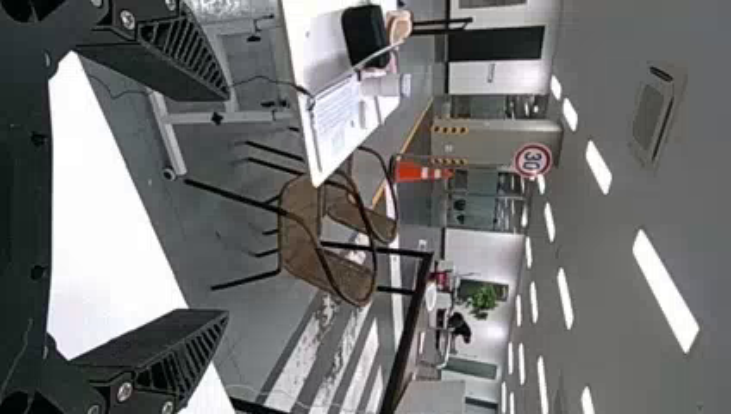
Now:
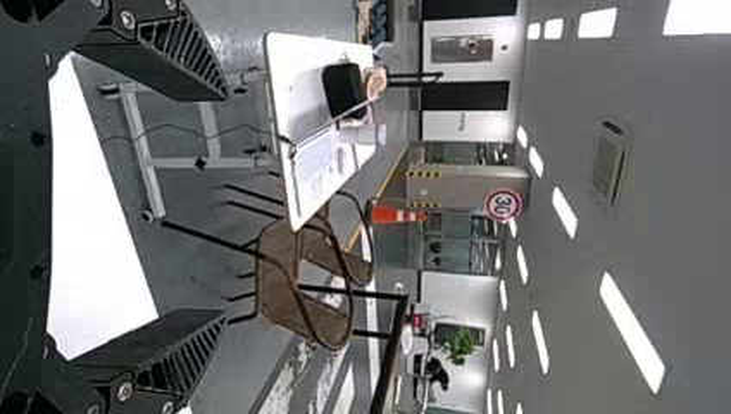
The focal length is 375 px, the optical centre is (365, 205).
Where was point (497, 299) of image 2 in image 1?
[522, 256]
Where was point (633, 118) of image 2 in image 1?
[686, 61]
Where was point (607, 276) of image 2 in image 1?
[642, 234]
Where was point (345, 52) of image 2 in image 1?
out of view
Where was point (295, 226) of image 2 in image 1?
[316, 182]
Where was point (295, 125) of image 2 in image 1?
[313, 74]
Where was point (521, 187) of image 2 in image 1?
[552, 141]
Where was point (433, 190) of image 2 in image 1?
[459, 146]
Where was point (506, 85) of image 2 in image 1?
[540, 30]
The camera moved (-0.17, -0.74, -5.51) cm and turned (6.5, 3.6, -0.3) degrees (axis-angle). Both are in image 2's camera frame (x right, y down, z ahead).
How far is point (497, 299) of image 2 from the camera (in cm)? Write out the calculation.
In image 1: (522, 256)
Lens distortion: small
With the camera's turn undone = (522, 256) rotated by (-6.5, -3.6, 0.3) degrees = (498, 299)
Parallax in x = 498 − 497 = 1 px, too small to triangulate
Depth ≈ 994.8 cm
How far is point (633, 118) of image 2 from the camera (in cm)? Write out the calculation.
In image 1: (686, 61)
Lens distortion: small
With the camera's turn undone = (686, 61) rotated by (-6.5, -3.6, 0.3) degrees = (638, 115)
Parallax in x = 638 − 633 = 5 px, too small to triangulate
Depth ≈ 340.6 cm
